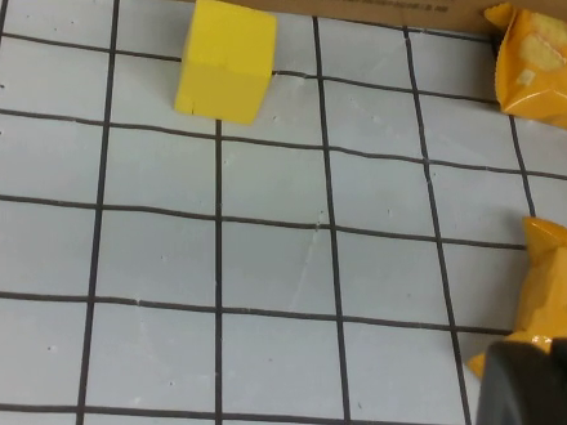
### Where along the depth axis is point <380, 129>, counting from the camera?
approx. 364 millimeters

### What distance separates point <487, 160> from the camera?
approx. 371 millimeters

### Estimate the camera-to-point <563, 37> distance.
approx. 385 millimeters

